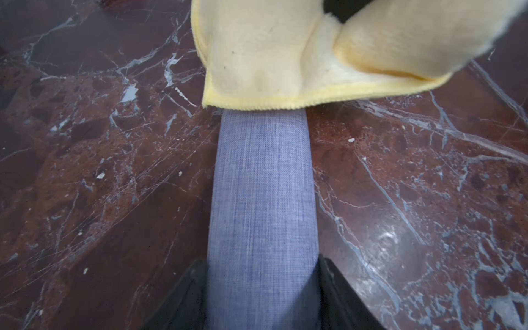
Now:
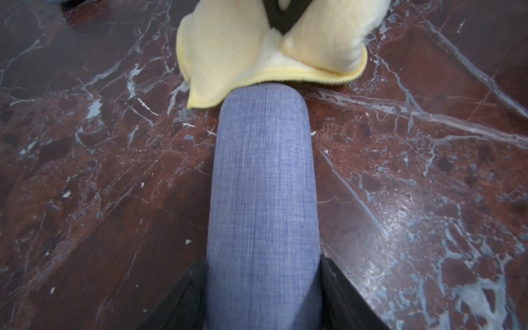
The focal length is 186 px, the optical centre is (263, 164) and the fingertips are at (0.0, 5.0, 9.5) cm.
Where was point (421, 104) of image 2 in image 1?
[455, 123]
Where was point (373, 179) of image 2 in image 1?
[409, 189]
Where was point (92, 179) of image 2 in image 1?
[127, 163]
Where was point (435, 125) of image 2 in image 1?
[467, 144]
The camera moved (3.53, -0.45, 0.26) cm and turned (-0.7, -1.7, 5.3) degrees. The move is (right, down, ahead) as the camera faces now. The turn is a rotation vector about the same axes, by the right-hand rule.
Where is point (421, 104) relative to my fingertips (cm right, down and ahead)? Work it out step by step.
Same point in image 1: (455, 123)
Lens distortion: small
With the camera's turn undone = (455, 123) rotated by (0.7, 1.7, -5.3) degrees = (463, 101)
Parallax in x = 463 - 421 = 42 px
Pixels from centre = 463 - 263 = 200 px
Depth = (focal length * move right - pixels from centre * move ahead) / parallax = (186 * 3.53 - 200 * 0.26) / 42 = (656.58 - 52) / 42 = 604.58 / 42 = 14.4 cm
Right of the camera ~ 12.3 cm
Down from the camera ~ -4.3 cm
From the fingertips = (right, down, depth) - fingertips = (12.3, -4.3, 14.4) - (0.0, 5.0, 9.5) = (12.3, -9.3, 4.9) cm
Between the fingers? no
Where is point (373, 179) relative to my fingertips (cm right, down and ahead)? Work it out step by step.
Same point in image 1: (409, 189)
Lens distortion: small
With the camera's turn undone = (409, 189) rotated by (0.7, 1.7, -5.3) degrees = (420, 173)
Parallax in x = 420 - 373 = 47 px
Pixels from centre = 420 - 263 = 157 px
Depth = (focal length * move right - pixels from centre * move ahead) / parallax = (186 * 3.53 - 157 * 0.26) / 47 = (656.58 - 40.82) / 47 = 615.76 / 47 = 13.1 cm
Right of the camera = (x - centre x) * depth / focal length = (373 - 263) * 13.1 / 186 = 7.7 cm
Down from the camera = (y - centre y) * depth / focal length = (179 - 164) * 13.1 / 186 = 1.1 cm
From the fingertips = (right, down, depth) - fingertips = (7.7, 1.1, 13.1) - (0.0, 5.0, 9.5) = (7.7, -3.9, 3.6) cm
Between the fingers? no
